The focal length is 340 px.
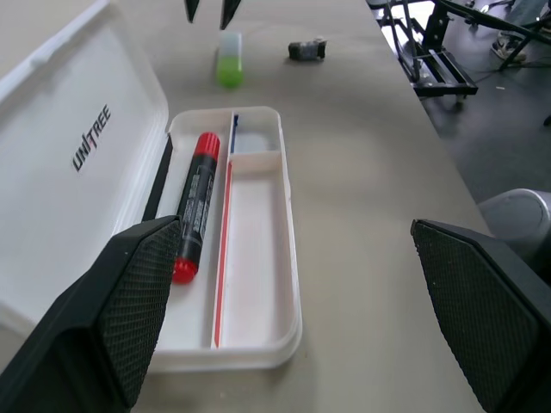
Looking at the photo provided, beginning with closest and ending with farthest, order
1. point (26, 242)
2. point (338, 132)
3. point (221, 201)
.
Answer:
point (26, 242)
point (221, 201)
point (338, 132)

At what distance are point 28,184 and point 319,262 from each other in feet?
0.398

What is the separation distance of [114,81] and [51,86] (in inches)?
2.12

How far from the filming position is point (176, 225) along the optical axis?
0.100 m

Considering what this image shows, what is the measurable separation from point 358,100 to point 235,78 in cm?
10.5

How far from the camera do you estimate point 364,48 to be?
335mm

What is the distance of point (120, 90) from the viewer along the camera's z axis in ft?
0.614

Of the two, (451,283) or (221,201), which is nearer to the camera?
(451,283)

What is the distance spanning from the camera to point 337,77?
296 mm

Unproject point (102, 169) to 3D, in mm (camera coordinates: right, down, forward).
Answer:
(-81, -18, 158)

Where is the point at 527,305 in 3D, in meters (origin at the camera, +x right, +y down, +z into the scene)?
(0.044, 0.017, 0.059)

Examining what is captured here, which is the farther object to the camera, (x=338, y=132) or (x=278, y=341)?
(x=338, y=132)

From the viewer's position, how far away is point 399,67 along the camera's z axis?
1.007 feet

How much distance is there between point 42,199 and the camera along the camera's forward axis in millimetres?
119

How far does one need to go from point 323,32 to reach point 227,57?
0.395 ft

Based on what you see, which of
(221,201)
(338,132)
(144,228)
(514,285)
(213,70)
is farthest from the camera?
(213,70)

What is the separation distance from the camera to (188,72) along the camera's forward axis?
0.308 meters

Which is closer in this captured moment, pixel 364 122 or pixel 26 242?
pixel 26 242

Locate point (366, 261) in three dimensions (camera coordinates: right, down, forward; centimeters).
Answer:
(4.3, 2.6, 16.4)

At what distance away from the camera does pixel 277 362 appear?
0.432 feet

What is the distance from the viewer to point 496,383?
0.066 meters

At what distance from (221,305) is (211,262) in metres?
0.027
